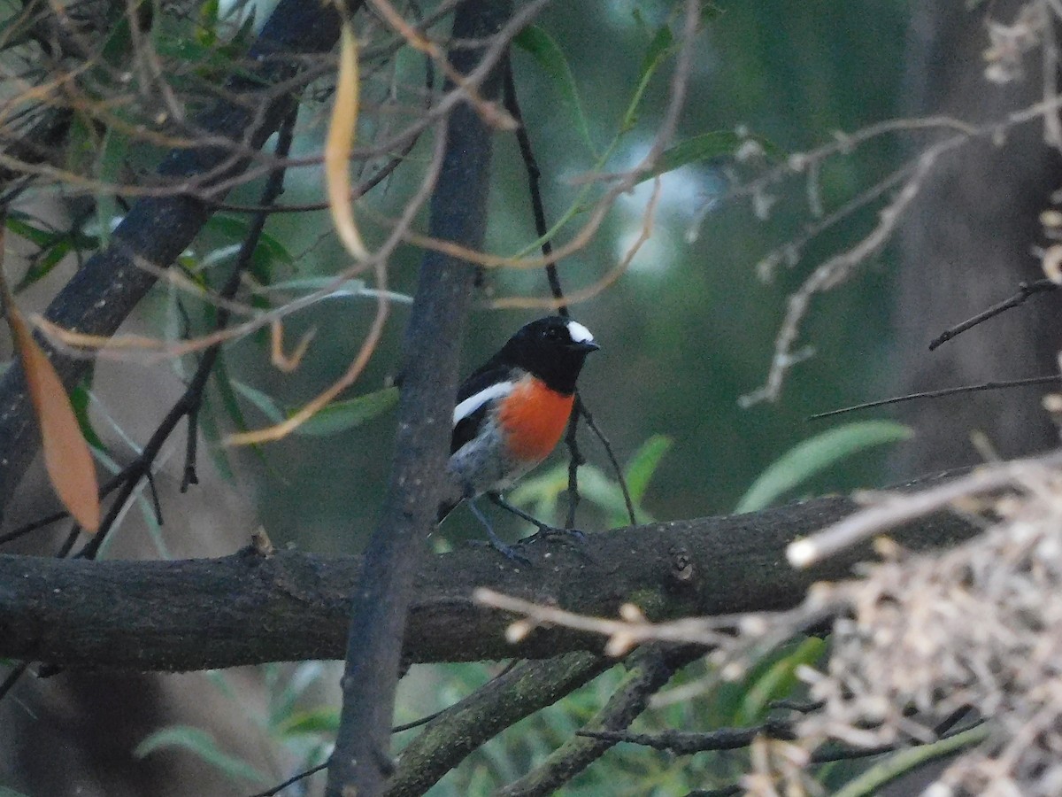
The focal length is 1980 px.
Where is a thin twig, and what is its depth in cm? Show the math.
Location: (202, 367)
Endpoints: (94, 556), (294, 116)
Span in pixels = √((294 - 94)² + (556 - 116)²) = 483 px
True span ≈ 21.5 cm
Depth = focal length × true span / span in pixels = 1980 × 21.5 / 483 = 88.1 cm
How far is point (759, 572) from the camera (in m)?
0.86
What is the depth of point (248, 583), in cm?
79.3
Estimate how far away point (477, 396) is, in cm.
116.9
